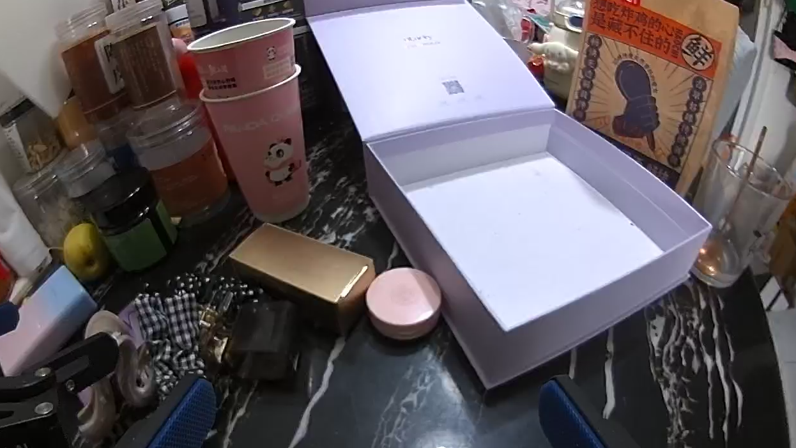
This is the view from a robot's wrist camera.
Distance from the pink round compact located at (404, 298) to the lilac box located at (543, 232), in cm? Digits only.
14.9
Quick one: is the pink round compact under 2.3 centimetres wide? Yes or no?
no
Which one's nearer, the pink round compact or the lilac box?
pink round compact
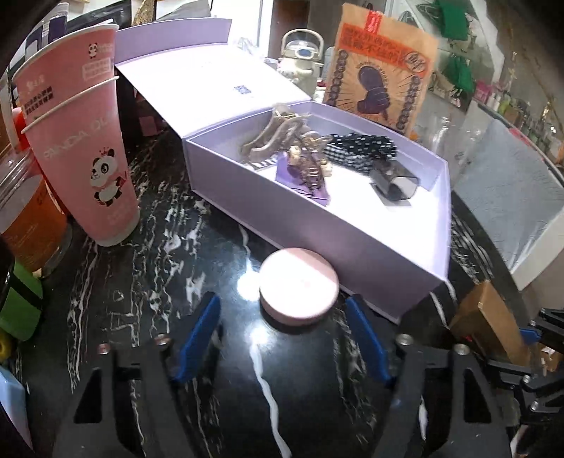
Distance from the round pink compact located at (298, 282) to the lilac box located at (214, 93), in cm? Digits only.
22.3
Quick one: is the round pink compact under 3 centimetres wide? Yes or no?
no
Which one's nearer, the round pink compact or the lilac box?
round pink compact
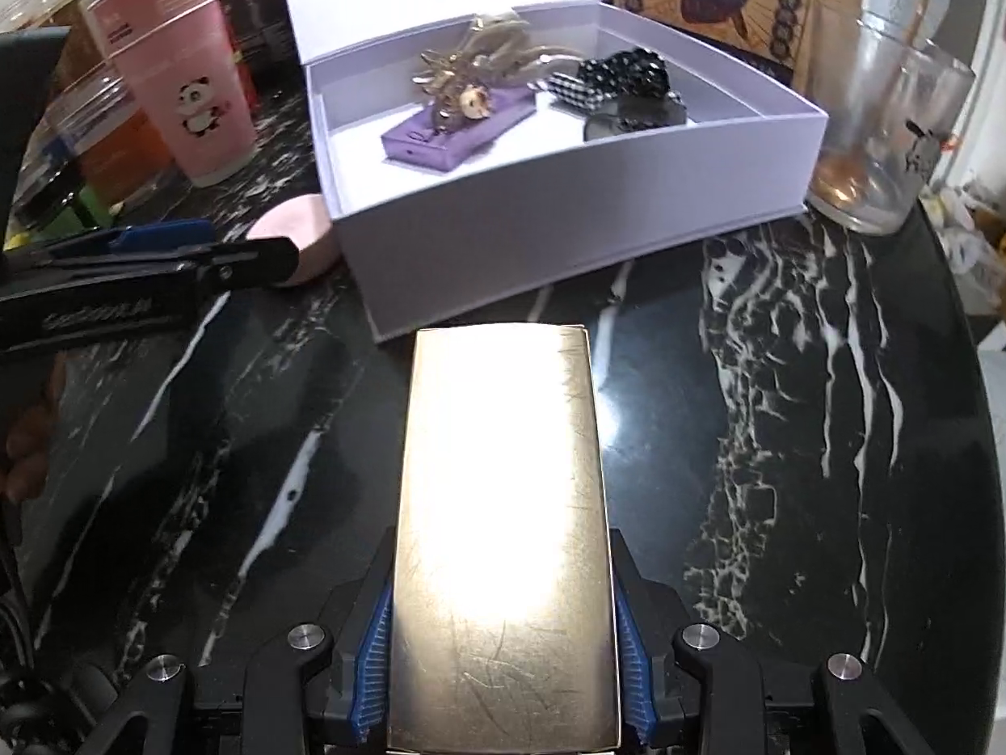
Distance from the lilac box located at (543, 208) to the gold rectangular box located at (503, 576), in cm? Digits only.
12.6
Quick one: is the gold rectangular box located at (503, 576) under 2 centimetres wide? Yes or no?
no
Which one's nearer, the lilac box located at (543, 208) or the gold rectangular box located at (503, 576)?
gold rectangular box
